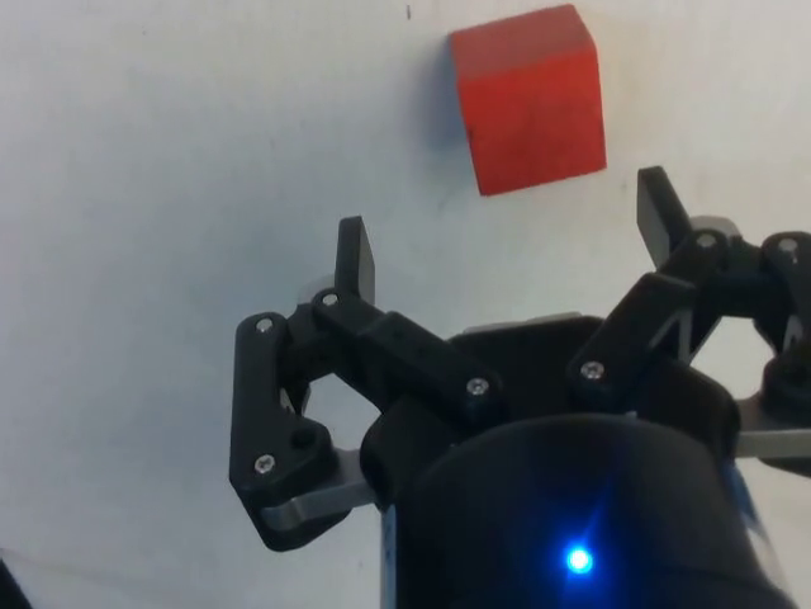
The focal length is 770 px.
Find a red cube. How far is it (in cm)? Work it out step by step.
Position in the image: (527, 98)
Opposite edges: (461, 115), (600, 84)
Size in the image = √((600 − 461)² + (115 − 84)²) = 142 px
Actual size ≈ 5.0 cm
Distance from the camera = focal length × actual size / size in the image = 770 × 5.0 / 142 = 27.1 cm
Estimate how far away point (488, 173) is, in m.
0.300
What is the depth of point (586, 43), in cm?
27.0
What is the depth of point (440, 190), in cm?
35.8
